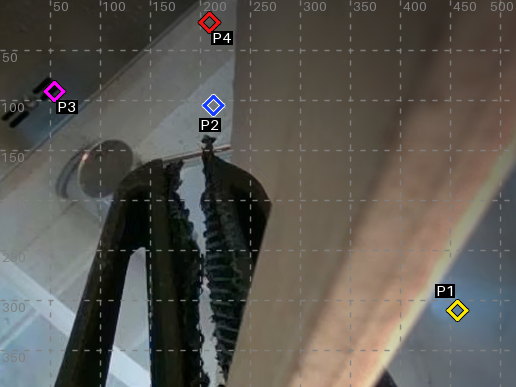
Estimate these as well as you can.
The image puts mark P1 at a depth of 0.610 m.
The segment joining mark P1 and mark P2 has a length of 0.256 m.
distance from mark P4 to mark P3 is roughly 0.136 m
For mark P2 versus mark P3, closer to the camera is mark P3.
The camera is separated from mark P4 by 0.587 m.
